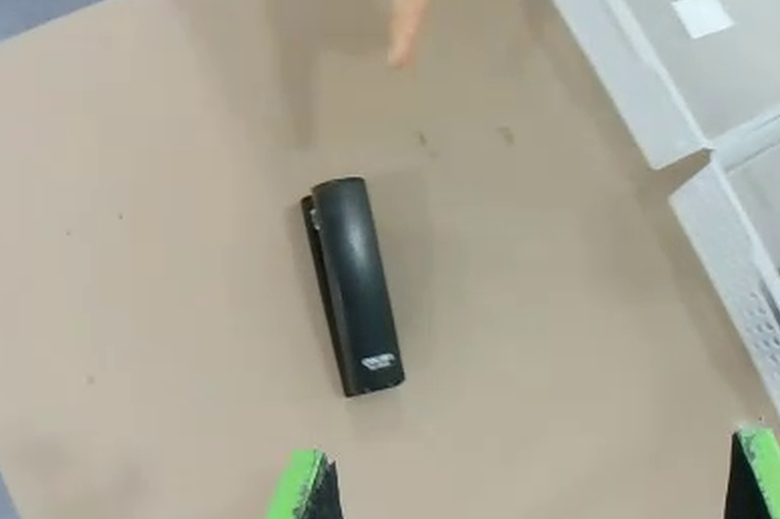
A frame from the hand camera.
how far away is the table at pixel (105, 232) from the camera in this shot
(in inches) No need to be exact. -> 15 inches
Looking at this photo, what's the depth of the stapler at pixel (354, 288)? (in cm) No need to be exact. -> 36 centimetres
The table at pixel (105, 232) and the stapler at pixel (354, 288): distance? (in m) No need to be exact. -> 0.15 metres
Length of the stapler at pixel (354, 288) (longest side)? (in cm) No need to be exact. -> 11 centimetres
